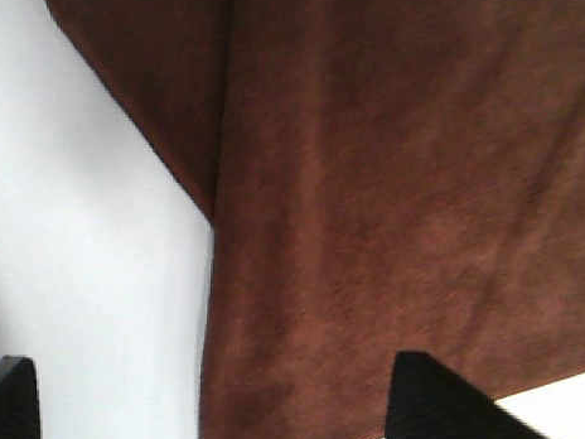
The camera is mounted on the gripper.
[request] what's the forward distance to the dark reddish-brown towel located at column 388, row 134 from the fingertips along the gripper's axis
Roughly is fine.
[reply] 119 mm in the pointing direction.
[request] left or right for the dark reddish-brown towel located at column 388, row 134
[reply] Right, that's it.
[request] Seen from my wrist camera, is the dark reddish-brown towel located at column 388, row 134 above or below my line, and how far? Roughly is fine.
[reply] Target offset 27 mm up.
